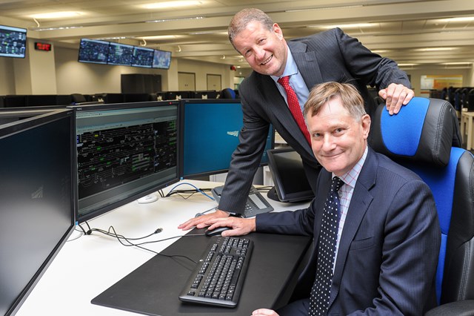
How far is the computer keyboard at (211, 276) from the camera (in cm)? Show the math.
Endpoints: (225, 237), (207, 304)
Real size: about 19.4 cm
Size in pixels = sqrt((225 - 207)^2 + (304 - 237)^2) = 69 px
Focal length: about 400 px
Depth = focal length * real size / size in pixels = 400 * 19.4 / 69 = 112.5 cm
